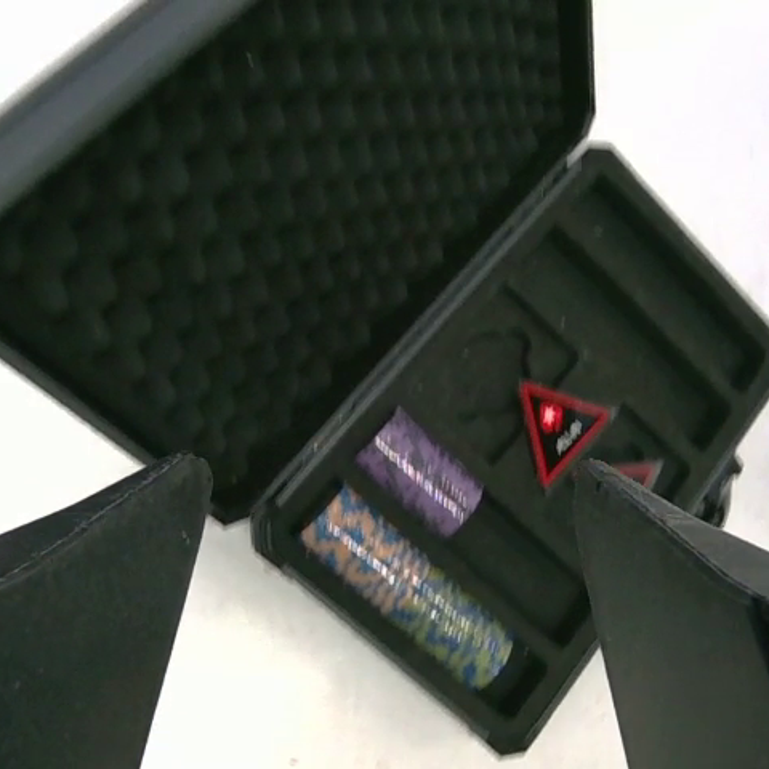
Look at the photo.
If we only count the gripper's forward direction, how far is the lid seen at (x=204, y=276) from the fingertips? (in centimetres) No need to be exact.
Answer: About 14 cm
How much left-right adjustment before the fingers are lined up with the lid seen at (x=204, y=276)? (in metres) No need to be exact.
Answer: 0.08 m left
